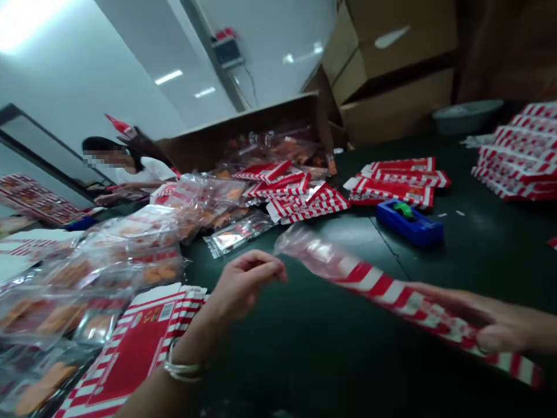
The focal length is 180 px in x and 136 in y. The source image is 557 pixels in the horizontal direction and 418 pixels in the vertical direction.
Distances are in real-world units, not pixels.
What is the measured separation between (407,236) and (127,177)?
176.5 cm

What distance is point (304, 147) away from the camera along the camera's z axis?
32.03 inches

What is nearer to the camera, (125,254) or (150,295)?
(150,295)

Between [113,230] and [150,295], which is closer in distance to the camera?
[150,295]

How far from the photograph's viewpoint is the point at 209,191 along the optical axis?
0.736m

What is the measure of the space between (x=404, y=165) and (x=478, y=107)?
50.4 centimetres

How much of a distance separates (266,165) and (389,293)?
24.25 inches

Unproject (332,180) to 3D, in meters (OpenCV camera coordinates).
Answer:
(0.222, -0.157, 0.748)

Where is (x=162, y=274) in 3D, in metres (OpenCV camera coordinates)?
(-0.333, 0.248, 0.528)

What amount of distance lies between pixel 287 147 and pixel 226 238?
0.634 m

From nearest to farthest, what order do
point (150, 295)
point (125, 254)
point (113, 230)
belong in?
point (150, 295), point (125, 254), point (113, 230)

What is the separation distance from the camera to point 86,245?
592 mm

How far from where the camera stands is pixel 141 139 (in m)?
1.840

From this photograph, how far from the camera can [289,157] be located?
0.790 meters

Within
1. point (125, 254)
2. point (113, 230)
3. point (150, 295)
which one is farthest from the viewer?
point (113, 230)

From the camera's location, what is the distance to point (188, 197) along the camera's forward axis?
705 millimetres

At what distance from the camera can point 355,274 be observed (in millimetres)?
166

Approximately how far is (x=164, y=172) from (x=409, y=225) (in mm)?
1517

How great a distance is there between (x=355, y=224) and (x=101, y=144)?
1549 millimetres

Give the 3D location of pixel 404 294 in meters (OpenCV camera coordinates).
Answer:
(0.115, 0.103, 0.167)

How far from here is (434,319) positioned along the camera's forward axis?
16.5 cm

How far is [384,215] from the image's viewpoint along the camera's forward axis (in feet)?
1.538
